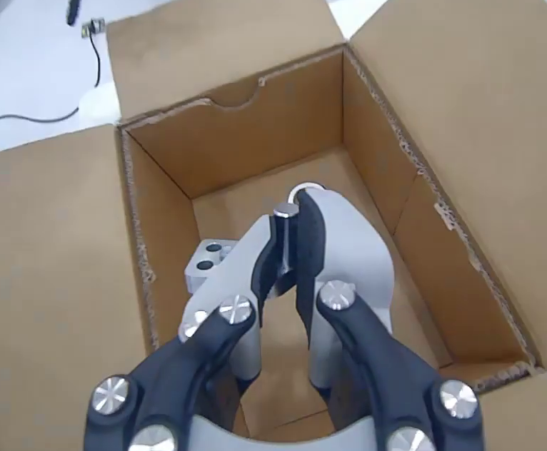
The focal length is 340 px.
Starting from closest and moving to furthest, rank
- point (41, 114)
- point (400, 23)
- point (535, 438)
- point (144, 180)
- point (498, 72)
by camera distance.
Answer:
1. point (535, 438)
2. point (498, 72)
3. point (400, 23)
4. point (144, 180)
5. point (41, 114)

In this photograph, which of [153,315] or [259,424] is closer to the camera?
[153,315]

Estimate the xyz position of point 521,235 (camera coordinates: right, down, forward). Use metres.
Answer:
(0.152, 0.007, 0.196)

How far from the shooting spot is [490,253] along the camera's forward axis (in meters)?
0.209

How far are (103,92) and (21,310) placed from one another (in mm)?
468

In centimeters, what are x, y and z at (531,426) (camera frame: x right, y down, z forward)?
(13.9, 11.0, 16.8)

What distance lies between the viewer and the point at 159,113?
325 mm

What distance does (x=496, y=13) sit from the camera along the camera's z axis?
218 mm

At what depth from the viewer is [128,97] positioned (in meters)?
0.330

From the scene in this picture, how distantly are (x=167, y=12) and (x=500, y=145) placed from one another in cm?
34.1

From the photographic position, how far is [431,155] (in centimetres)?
24.3

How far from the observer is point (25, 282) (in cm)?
25.7

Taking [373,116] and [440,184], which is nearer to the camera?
[440,184]

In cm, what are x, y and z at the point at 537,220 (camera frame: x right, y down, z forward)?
(15.9, -0.3, 19.0)

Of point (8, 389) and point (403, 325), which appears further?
point (403, 325)

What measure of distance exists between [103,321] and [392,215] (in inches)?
11.16

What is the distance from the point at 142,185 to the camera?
0.316m

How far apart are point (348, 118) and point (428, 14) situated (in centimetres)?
13.8

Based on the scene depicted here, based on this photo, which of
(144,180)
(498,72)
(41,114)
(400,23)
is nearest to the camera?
(498,72)

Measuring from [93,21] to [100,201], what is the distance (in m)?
1.950

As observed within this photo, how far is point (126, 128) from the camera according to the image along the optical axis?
32.7cm

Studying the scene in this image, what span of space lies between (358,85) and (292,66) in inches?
2.58

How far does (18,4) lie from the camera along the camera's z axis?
194.1 cm
